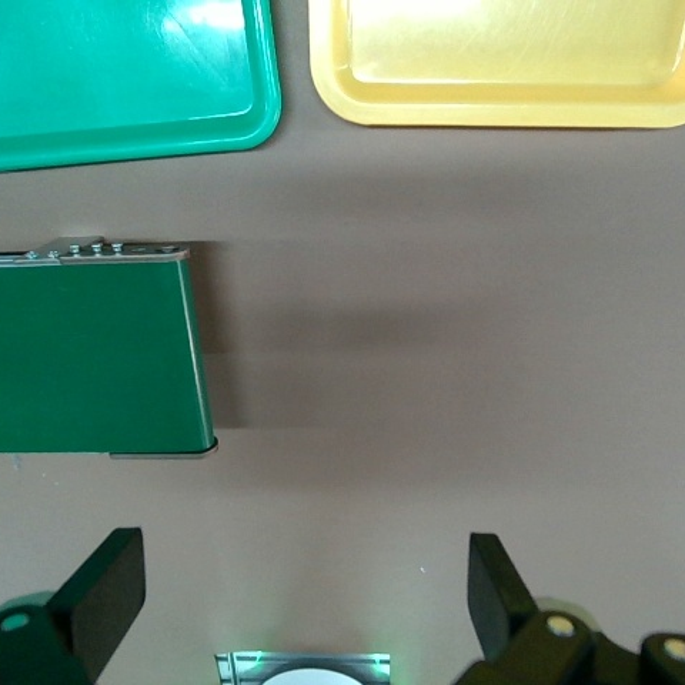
<question>Would you say the claw sits to the left of the green tray located at 44,82?
A: Yes
B: No</question>
<answer>B</answer>
<question>The yellow tray located at 396,63 left or right of gripper?
A: right
B: left</question>
<answer>A</answer>
